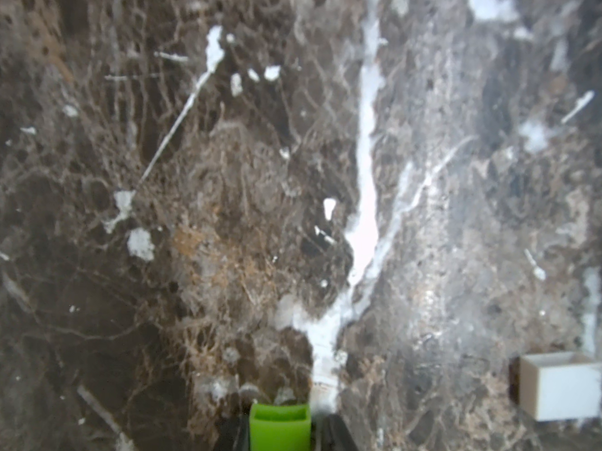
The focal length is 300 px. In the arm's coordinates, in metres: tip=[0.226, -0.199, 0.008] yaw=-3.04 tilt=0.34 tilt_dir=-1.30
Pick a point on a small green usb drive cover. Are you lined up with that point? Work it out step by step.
Small green usb drive cover: pixel (279, 441)
Spot straight below the gripper: (283, 431)
Gap right in the picture ≈ -0.001 m
Gap up in the picture ≈ 0.001 m
Picture right, in the arm's axes = (cos(yaw), sin(yaw)) = (cos(-3.04), sin(-3.04)) = (-0.995, -0.101)
Picture up, in the arm's axes = (-sin(yaw), cos(yaw)) = (0.101, -0.995)
Move = gap right × picture right + gap up × picture up = -0.001 × (-0.995, -0.101) + 0.001 × (0.101, -0.995) = (0.001, -0.001) m
Target = tip + move = (0.226, -0.199) + (0.001, -0.001) = (0.227, -0.200) m
Distance to move = √(0.001² + (-0.001)²) = 0.001 m
Lined up (within 0.02 m)? 0.001 < 0.02, so yes
